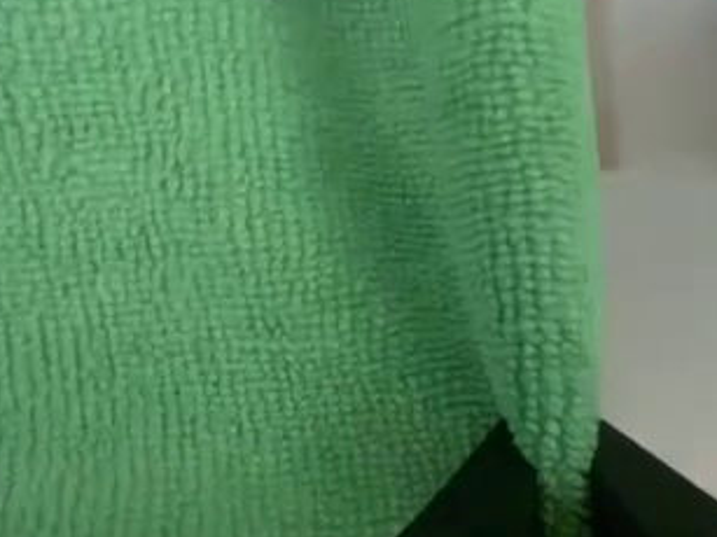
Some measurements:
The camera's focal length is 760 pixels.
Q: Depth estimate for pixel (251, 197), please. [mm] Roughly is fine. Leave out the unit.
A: 126
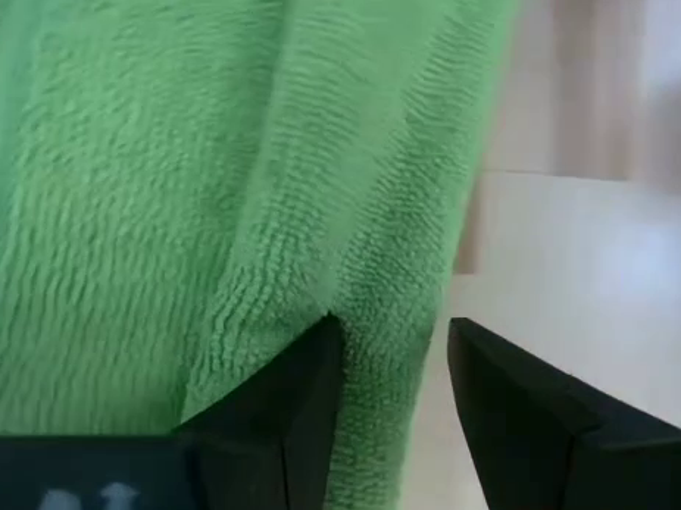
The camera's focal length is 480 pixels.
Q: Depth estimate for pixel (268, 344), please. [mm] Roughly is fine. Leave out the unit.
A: 100
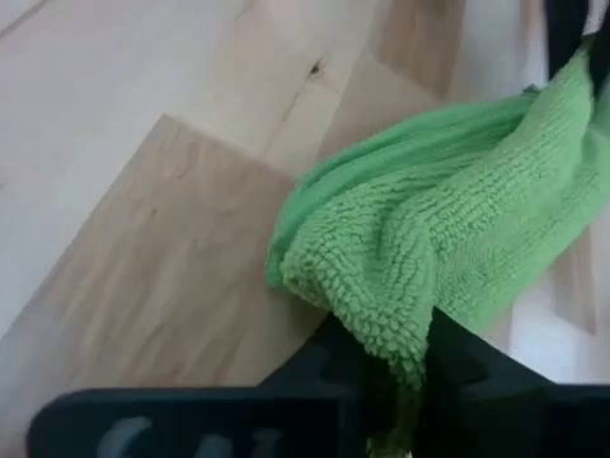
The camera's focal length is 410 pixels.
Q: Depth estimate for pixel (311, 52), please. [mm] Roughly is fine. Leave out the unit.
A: 157
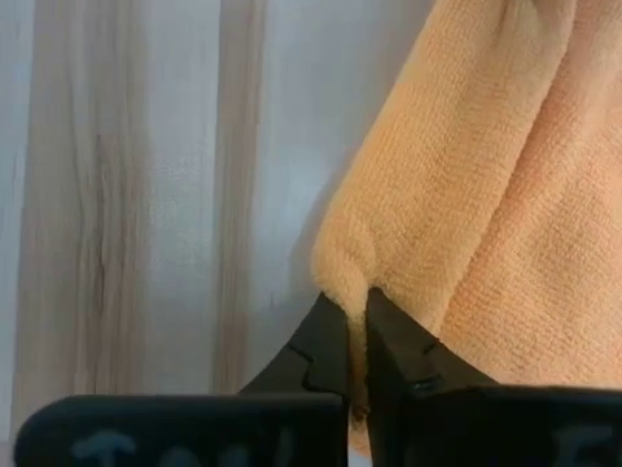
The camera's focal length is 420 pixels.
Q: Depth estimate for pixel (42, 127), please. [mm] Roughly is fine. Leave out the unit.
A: 82
